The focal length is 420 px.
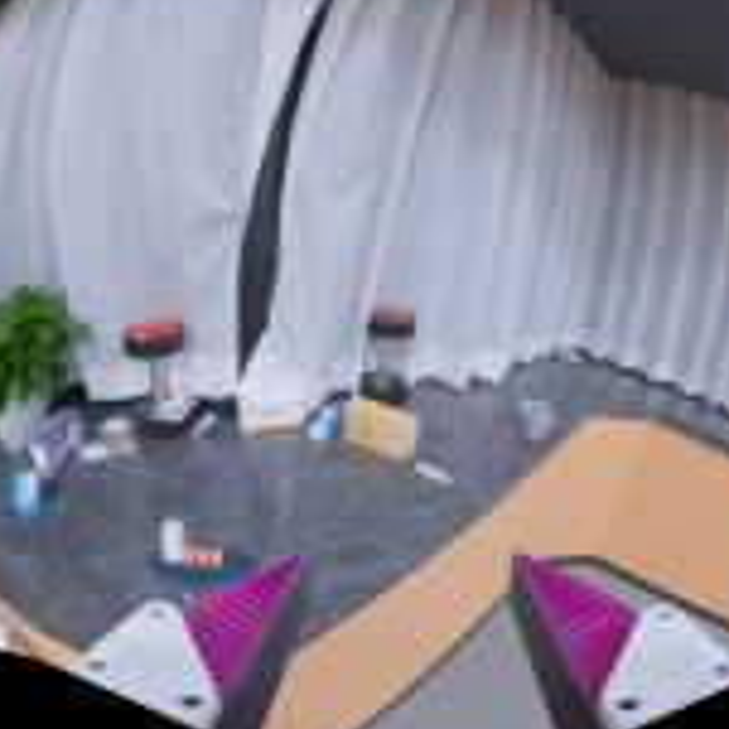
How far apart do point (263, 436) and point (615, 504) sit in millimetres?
1554

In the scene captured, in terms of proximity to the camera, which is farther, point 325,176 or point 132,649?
point 325,176

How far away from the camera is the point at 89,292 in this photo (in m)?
0.871

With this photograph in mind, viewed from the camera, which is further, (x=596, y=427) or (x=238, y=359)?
(x=596, y=427)

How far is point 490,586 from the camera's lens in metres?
1.284

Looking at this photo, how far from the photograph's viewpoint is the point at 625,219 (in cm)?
167.0

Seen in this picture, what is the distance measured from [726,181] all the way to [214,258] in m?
2.070

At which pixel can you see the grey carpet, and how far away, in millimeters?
(263, 490), 849 millimeters

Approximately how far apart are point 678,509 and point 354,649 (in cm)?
150.9

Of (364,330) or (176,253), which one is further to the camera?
(364,330)

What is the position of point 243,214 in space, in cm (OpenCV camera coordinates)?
(-28.6, -34.9, 91.4)

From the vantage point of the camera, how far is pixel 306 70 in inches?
32.17

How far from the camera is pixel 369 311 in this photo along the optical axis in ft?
3.780

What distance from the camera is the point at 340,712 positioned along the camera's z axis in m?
0.822

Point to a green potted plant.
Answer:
[12, 345]

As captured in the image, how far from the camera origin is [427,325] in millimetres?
1325

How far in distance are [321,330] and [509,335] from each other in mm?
723

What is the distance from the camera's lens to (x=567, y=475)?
60.65 inches

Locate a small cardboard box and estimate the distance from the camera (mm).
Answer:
(378,427), 1004 mm

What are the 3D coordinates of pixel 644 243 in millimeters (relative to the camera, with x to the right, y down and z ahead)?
(1303, -612, 1631)
